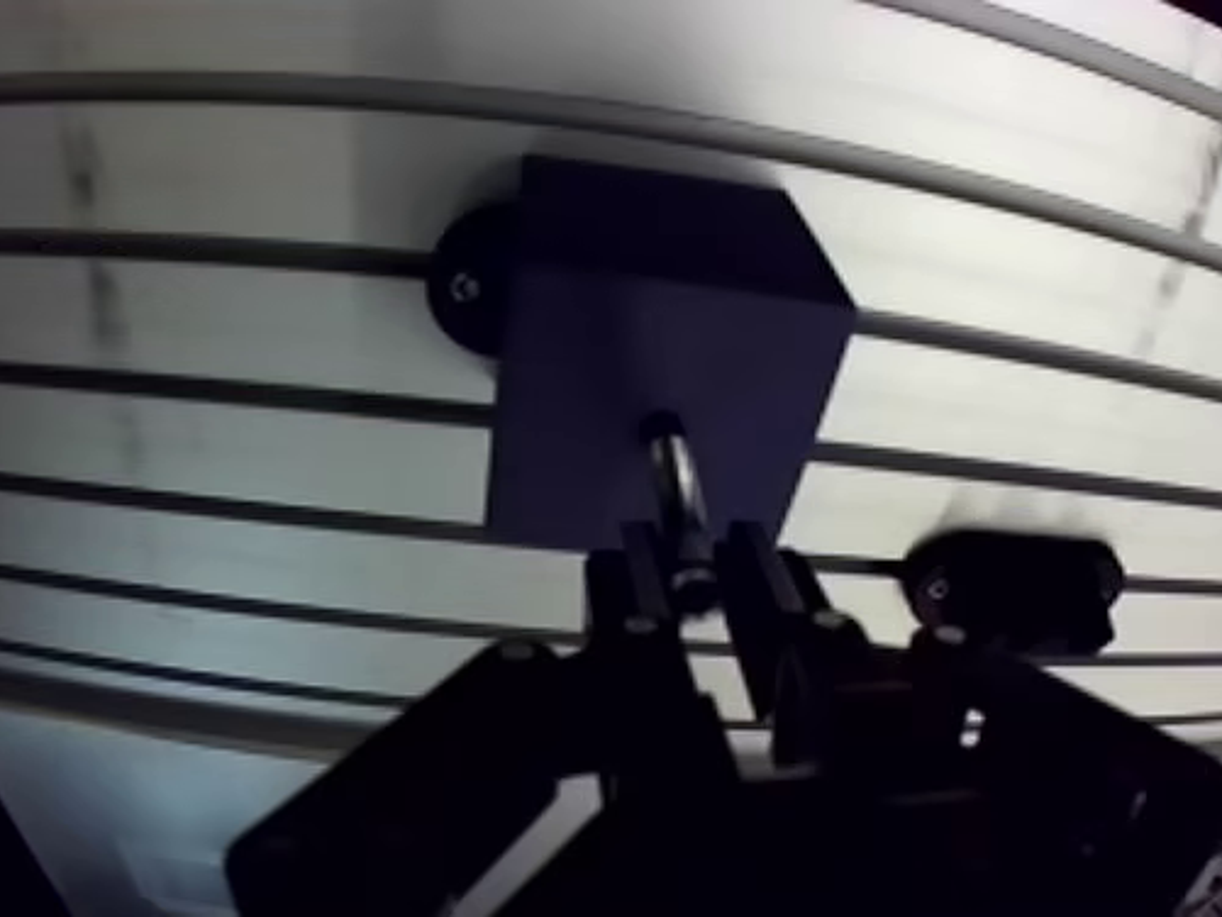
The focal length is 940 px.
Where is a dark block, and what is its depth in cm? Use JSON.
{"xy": [684, 313], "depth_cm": 19.3}
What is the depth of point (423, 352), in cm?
28.0
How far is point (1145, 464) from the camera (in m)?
0.30
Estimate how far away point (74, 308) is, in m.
0.27
